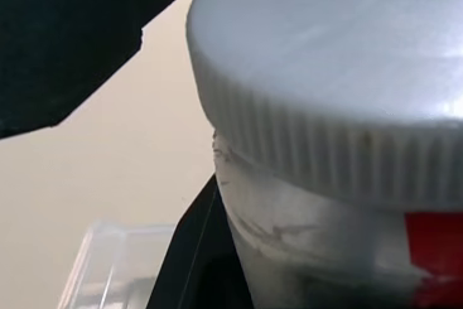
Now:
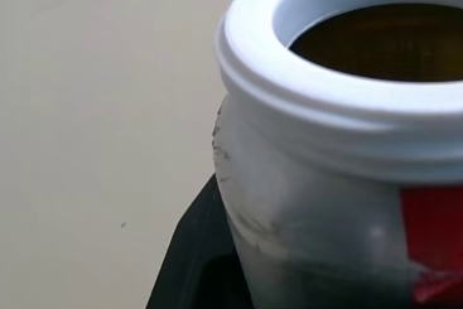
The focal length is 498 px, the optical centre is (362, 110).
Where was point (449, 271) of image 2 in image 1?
on the gripper
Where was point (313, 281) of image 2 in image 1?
on the gripper
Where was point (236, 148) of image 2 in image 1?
moved
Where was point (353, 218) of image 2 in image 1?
moved
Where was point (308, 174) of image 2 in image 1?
moved
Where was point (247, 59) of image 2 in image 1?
moved
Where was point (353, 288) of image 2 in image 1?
on the gripper
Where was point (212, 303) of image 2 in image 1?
on the gripper
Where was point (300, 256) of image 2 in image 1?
on the gripper
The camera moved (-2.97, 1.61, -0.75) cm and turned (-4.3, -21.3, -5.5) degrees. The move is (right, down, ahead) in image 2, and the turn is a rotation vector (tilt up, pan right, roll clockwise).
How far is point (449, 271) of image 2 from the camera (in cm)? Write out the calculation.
Match in image 1: it moves with the camera, so can't triangulate
Estimated depth ≈ 6.1 cm
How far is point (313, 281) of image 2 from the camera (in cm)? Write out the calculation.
Match in image 1: it moves with the camera, so can't triangulate
Estimated depth ≈ 6.6 cm
